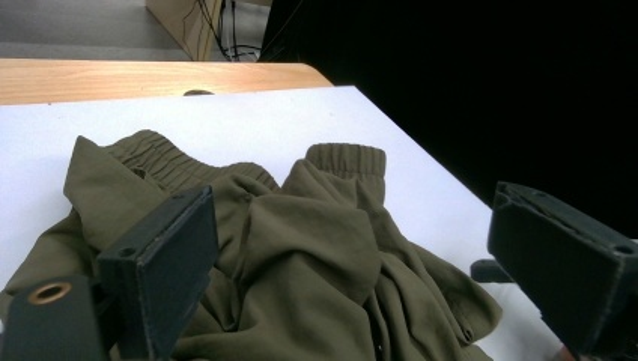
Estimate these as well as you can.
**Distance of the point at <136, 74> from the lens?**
36.0 cm.

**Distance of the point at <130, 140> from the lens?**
23.2 cm.

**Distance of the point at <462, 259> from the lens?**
33.9 cm.

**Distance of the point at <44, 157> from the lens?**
22.4 cm.

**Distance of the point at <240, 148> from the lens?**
31.7 cm.

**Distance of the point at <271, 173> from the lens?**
31.2 cm.

